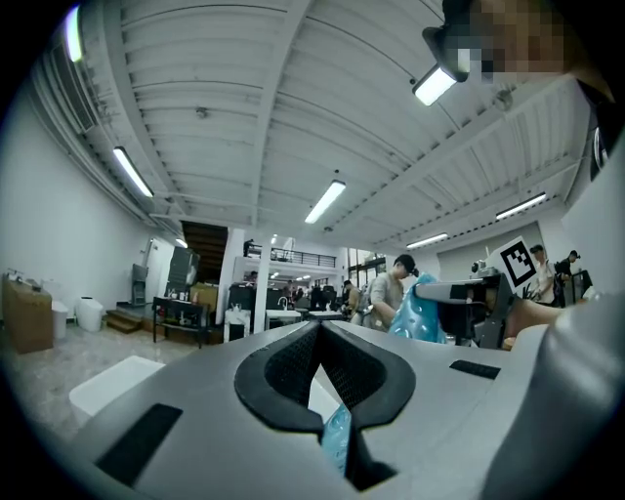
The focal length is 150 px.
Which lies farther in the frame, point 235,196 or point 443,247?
point 443,247

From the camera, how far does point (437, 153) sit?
1.314 meters

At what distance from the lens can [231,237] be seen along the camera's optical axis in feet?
11.316

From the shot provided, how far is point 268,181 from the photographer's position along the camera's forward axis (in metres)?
2.195

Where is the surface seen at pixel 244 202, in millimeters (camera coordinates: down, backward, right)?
(-905, -2717, -1419)

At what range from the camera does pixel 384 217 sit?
3.174 meters

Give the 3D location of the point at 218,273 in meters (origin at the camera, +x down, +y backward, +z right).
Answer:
(0.822, -4.133, -3.069)

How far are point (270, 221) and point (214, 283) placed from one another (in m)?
2.291

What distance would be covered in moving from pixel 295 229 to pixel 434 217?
3.460 m

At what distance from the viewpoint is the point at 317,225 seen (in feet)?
12.121

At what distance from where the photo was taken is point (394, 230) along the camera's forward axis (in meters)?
3.797

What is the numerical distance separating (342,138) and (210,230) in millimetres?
3815

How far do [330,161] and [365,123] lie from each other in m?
0.674

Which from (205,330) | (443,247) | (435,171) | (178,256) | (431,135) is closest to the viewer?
(431,135)

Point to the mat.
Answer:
(338, 438)

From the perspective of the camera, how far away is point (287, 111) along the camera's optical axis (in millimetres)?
1165

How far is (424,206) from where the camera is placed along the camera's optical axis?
257.4cm

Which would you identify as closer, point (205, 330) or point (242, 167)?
point (242, 167)
